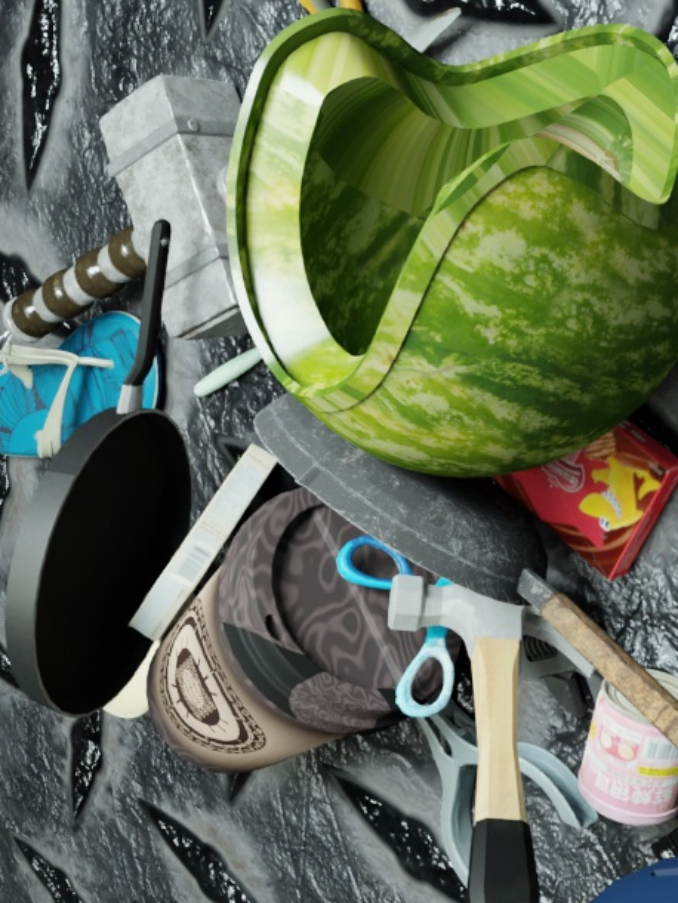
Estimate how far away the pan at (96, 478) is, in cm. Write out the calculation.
Opposite edges: (168, 223), (20, 689)
Actual size parallel to the image plane ≈ 34.3 cm
Size in pixels = √((168 - 20)² + (689 - 223)²) = 489 px
Focal length ≈ 1360 px
Depth = focal length × actual size / size in pixels = 1360 × 34.3 / 489 = 95.4 cm
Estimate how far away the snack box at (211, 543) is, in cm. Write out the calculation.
Opposite edges: (266, 449), (142, 635)
Actual size parallel to the image plane ≈ 16.9 cm
Size in pixels = √((266 - 142)² + (635 - 449)²) = 224 px
Depth = focal length × actual size / size in pixels = 1360 × 16.9 / 224 = 102.6 cm
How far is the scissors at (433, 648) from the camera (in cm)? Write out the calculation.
Opposite edges: (335, 554), (516, 640)
Actual size parallel to the image plane ≈ 13.1 cm
Size in pixels = √((516 - 335)² + (640 - 554)²) = 200 px
Depth = focal length × actual size / size in pixels = 1360 × 13.1 / 200 = 89.1 cm
